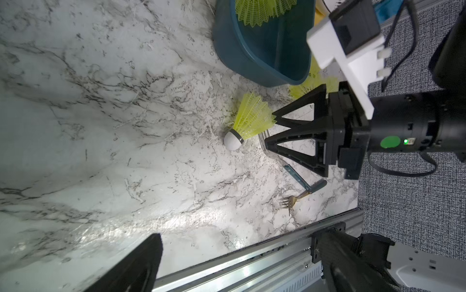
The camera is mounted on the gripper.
lateral gap from the jaws to the dark teal storage box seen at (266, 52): 5.2cm right.
lateral gap from the jaws to the shuttlecock seen at (254, 120): 2.6cm right.
gripper advance to level with the shuttlecock seen at (254, 120): 16.7cm.
